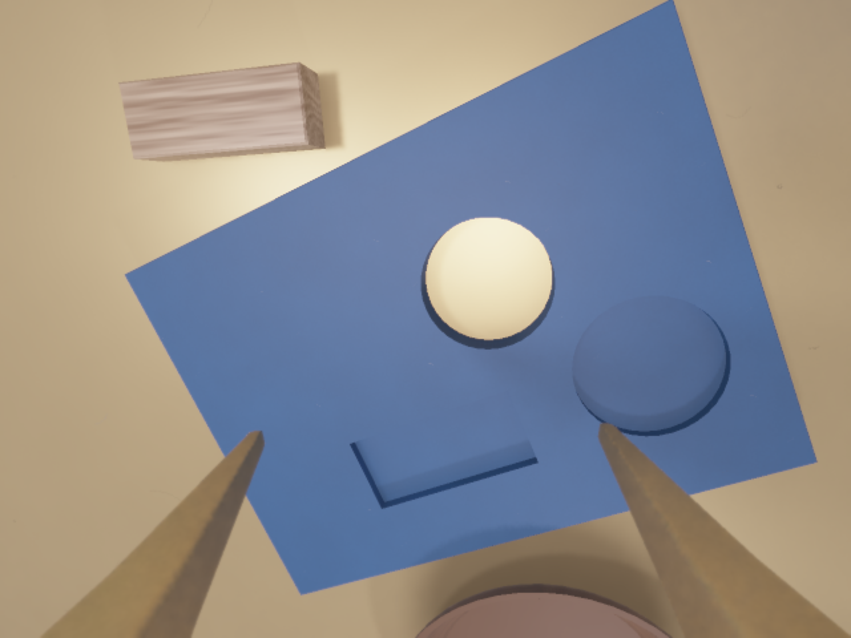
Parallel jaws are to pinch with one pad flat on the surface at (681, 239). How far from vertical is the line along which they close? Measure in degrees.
0 deg
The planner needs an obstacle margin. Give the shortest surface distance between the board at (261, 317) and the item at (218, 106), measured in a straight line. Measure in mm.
10 mm
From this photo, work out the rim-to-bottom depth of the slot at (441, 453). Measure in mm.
5 mm
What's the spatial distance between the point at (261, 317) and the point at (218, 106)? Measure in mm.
77 mm
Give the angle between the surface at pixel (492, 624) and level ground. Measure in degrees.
0 deg
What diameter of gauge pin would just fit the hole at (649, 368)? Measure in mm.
53 mm
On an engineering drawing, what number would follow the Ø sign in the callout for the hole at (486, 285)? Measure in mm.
48 mm
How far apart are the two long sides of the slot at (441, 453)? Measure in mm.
32 mm
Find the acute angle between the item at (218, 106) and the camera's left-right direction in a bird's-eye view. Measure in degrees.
3 deg
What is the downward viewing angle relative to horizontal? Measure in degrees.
73 deg
